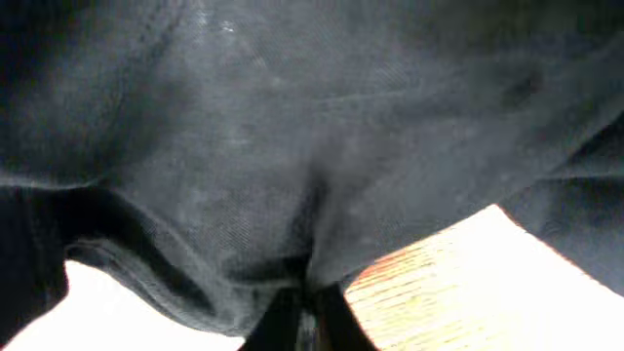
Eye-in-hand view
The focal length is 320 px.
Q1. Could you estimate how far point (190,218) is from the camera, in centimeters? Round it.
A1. It's roughly 9 centimeters from the lens.

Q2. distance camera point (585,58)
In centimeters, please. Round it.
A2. 8 centimeters or so.

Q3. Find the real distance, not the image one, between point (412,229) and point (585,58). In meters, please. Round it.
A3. Around 0.06 meters, point to point.

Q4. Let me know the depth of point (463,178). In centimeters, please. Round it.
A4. About 9 centimeters from the camera.

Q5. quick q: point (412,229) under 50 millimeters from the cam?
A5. no

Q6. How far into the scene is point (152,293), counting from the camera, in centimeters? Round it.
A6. I'd estimate 9 centimeters.

